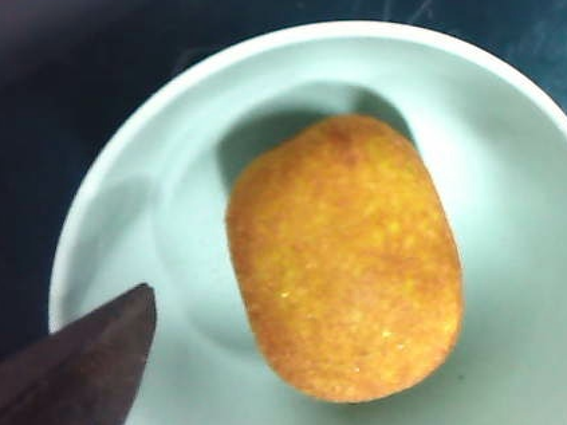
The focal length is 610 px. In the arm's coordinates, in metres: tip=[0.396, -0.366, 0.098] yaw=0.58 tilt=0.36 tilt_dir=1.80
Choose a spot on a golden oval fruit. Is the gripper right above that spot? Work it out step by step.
Golden oval fruit: pixel (342, 258)
Where the gripper would land: (363, 276)
Error right in the image ≈ -0.004 m
Error up in the image ≈ 0.005 m
Image right, in the arm's axes = (cos(yaw), sin(yaw)) = (cos(0.58), sin(0.58)) = (0.836, 0.548)
Image up, in the arm's axes = (-sin(yaw), cos(yaw)) = (-0.548, 0.836)
Move = error right × image right + error up × image up = -0.004 × (0.836, 0.548) + 0.005 × (-0.548, 0.836) = (-0.006, 0.002) m
Goal = tip + move = (0.396, -0.366) + (-0.006, 0.002) = (0.390, -0.364) m
Distance to move = √((-0.006)² + 0.002²) = 0.006 m
Lined up (within 0.02 m)? 0.006 < 0.02, so yes
